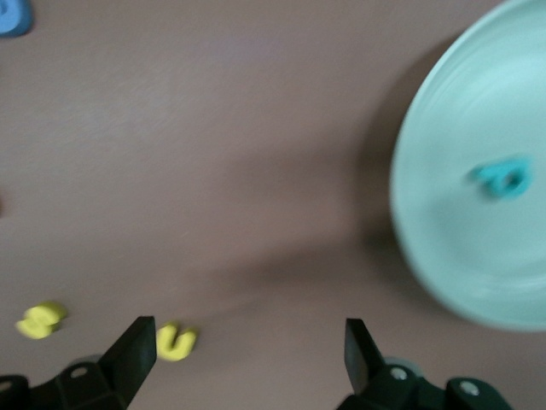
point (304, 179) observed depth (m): 0.21
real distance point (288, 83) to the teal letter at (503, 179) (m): 0.15
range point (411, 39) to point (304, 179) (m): 0.10
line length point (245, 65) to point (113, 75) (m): 0.08
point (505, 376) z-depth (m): 0.25
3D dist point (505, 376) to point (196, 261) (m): 0.25
